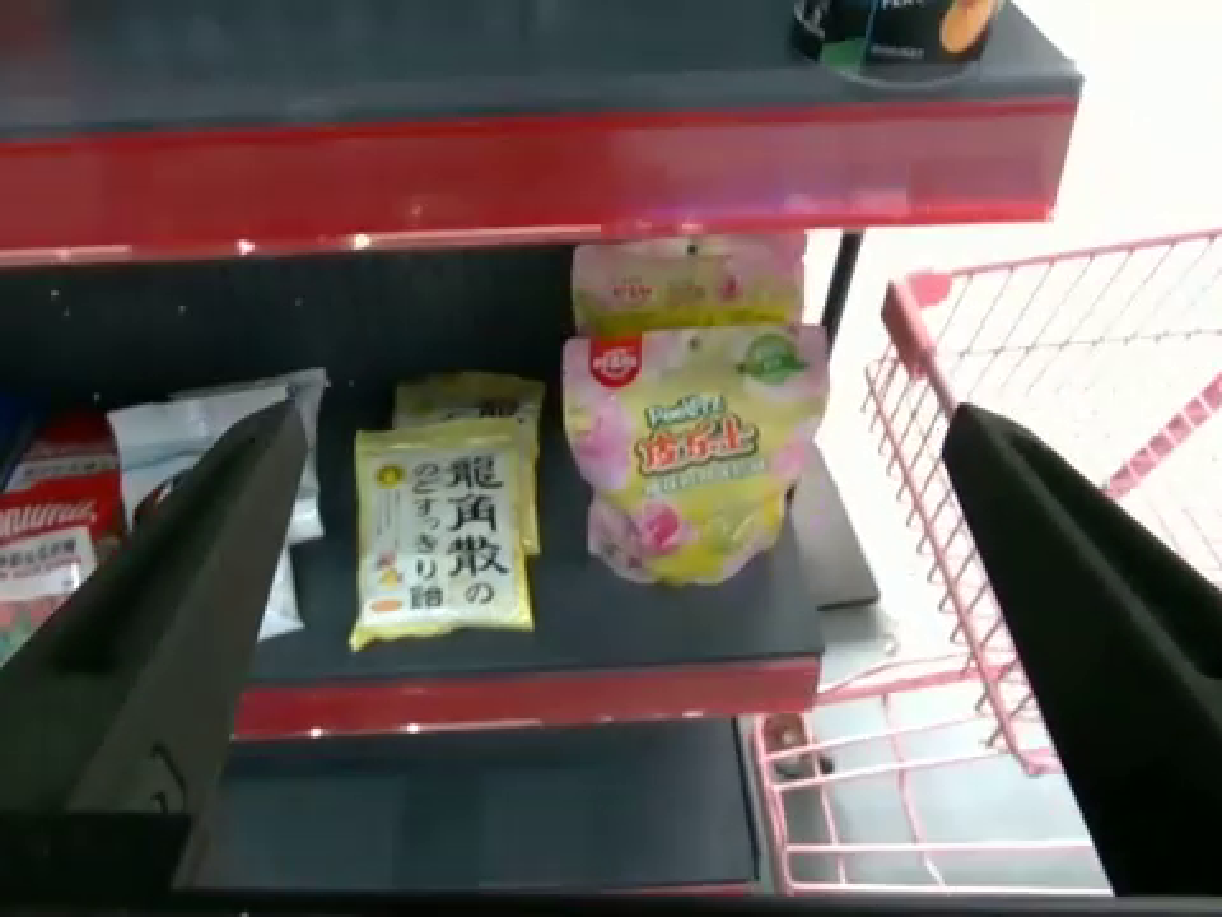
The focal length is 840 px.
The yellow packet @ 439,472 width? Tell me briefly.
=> The yellow packet @ 439,472 measures 12.0 centimeters across.
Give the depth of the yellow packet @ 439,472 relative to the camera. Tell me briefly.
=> From where the picture was taken, the yellow packet @ 439,472 is about 65.9 centimeters away.
